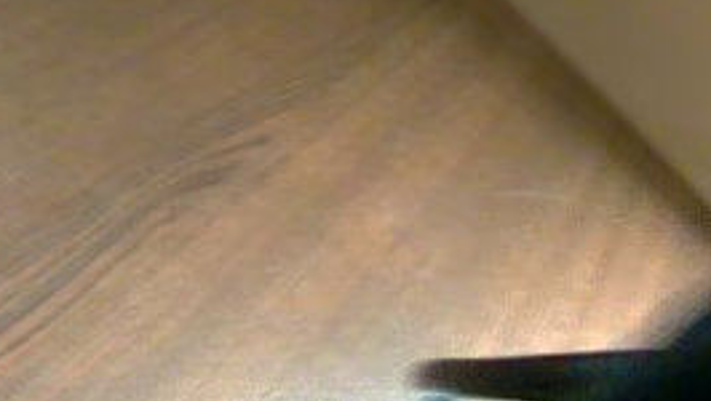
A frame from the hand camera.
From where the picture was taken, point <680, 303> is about 71.3 cm away.
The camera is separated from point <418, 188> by 59.9 cm.
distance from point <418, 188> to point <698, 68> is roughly 33.1 cm
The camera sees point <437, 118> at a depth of 65.5 cm.
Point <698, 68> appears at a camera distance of 77.5 cm.
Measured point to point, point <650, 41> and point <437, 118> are 25.2 cm apart.
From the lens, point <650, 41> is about 78.3 cm away.
